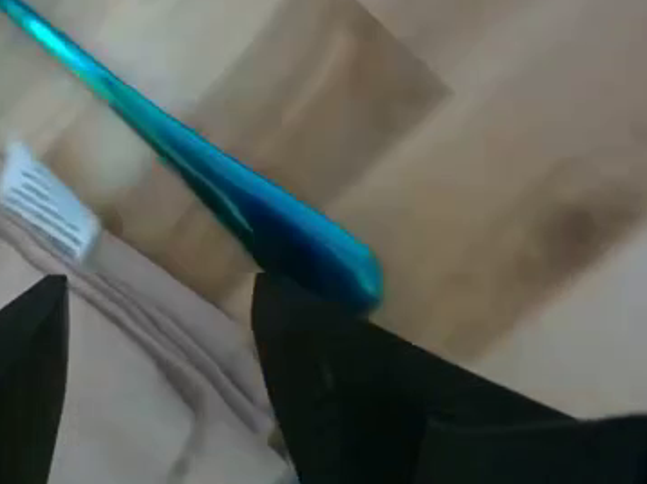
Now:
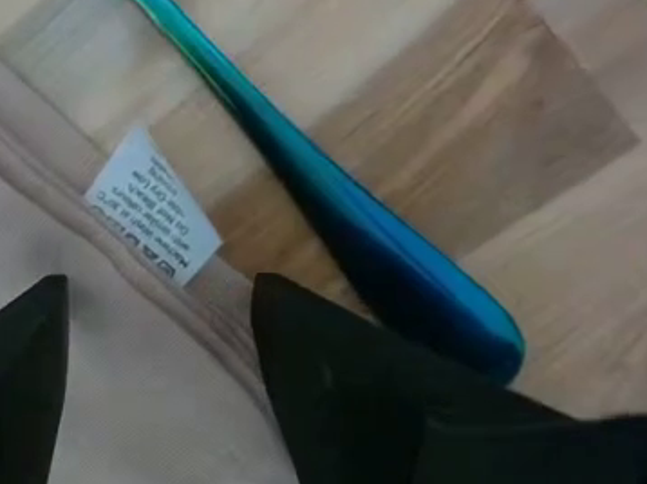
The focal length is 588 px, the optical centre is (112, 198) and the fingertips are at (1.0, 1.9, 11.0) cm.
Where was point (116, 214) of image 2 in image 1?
[18, 208]
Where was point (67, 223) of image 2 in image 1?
out of view
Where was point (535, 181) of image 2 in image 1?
[376, 133]
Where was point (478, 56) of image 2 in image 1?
[313, 38]
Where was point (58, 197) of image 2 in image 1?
out of view
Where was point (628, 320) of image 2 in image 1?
[473, 240]
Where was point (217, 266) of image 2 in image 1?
[108, 242]
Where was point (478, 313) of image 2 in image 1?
[348, 253]
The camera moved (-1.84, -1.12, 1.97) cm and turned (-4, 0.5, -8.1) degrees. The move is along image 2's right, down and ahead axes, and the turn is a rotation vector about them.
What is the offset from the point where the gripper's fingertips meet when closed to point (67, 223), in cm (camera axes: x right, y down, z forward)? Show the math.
Match in image 1: out of view, so can't triangulate
Depth ≈ 12.0 cm
Right of the camera = (x - centre x) · depth / focal length = (67 - 112) · 12.0 / 588 = -0.9 cm
Down from the camera = (y - centre y) · depth / focal length = (223 - 198) · 12.0 / 588 = 0.5 cm
Offset = (right, down, depth) - fingertips = (-0.9, 0.5, 12.0) - (1.0, 1.9, 11.0) = (-1.9, -1.4, 1.0) cm
Between the fingers? maybe
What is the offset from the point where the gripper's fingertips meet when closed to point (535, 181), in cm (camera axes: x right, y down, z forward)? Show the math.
Match in image 1: (376, 133)
Lens distortion: small
With the camera's turn undone = (376, 133) rotated by (4, -0.5, 8.1) degrees = (381, 129)
Disparity in x = 381 - 535 = -154 px
Pixels from centre = 381 - 112 = 269 px
Depth = (focal length · move right - pixels from centre · move ahead) / disparity = (588 · (-1.84) - 269 · 1.97) / (-154) = (-1081.92 - 529.93) / (-154) = -1611.85 / (-154) = 10.5 cm
Right of the camera = (x - centre x) · depth / focal length = (535 - 112) · 10.5 / 588 = 7.6 cm
Down from the camera = (y - centre y) · depth / focal length = (181 - 198) · 10.5 / 588 = -0.3 cm
Offset = (right, down, depth) - fingertips = (7.6, -0.3, 10.5) - (1.0, 1.9, 11.0) = (6.6, -2.2, -0.5) cm
Between the fingers? no
